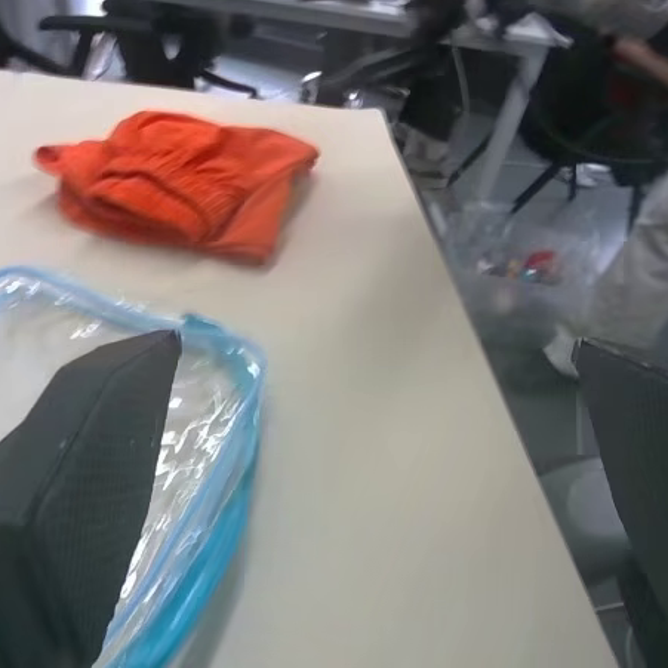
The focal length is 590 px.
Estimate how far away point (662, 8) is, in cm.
34.4
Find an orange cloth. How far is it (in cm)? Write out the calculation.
Position in the image: (176, 179)
Edge pixels: (36, 154), (289, 202)
Apparent span = sqrt((289 - 36)^2 + (202 - 154)^2) = 258 px
Actual span: about 21.2 cm
Distance = focal length * actual span / apparent span = 590 * 21.2 / 258 = 48.5 cm
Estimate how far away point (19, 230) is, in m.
0.41
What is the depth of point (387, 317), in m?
0.40
